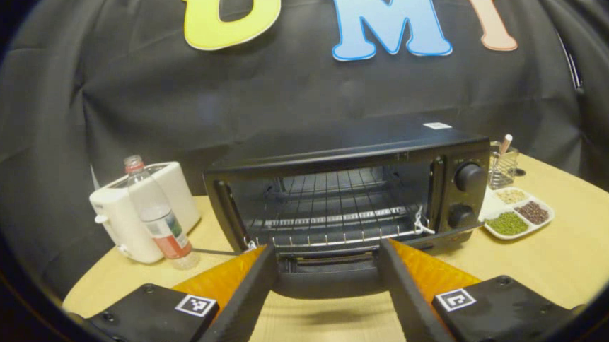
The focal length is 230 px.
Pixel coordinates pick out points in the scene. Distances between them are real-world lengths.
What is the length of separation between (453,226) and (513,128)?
1.938 ft

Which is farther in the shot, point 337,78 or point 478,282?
point 337,78

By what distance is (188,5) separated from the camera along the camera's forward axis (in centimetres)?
45.6

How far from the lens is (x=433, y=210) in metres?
0.249

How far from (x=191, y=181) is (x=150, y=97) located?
32.5cm

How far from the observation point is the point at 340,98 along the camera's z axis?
53.0cm

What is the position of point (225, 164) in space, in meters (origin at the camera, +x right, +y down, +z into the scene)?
(-0.097, -0.007, 0.264)

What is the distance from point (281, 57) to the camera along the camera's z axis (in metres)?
0.504

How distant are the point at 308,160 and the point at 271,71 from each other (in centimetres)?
40.6

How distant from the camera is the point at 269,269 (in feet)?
0.449

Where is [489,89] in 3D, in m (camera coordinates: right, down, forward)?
(0.553, -0.259, 0.464)

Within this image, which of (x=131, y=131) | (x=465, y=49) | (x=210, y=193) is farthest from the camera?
(x=131, y=131)

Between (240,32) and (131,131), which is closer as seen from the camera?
(240,32)

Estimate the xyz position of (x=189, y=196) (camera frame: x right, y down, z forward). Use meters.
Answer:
(-0.275, 0.075, 0.493)

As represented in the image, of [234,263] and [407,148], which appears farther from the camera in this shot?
[407,148]

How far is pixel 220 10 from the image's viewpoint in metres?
0.468

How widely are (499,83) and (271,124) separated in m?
0.712

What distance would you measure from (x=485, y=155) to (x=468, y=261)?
17.9 centimetres

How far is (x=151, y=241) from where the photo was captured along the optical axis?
35.3cm

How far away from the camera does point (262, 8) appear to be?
0.453 m

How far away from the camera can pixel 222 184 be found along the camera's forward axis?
0.873 ft

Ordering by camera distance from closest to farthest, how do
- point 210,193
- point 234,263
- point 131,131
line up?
point 234,263, point 210,193, point 131,131

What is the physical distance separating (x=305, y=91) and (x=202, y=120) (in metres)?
0.297
